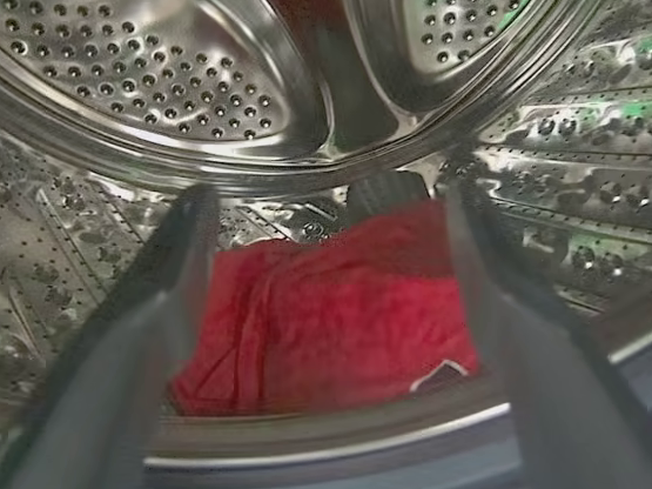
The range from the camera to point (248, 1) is 0.40 m.
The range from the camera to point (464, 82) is 0.45 m.
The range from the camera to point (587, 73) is 0.37 m.
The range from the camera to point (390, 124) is 0.46 m.
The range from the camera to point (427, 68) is 0.44 m.
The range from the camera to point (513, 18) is 0.42 m.
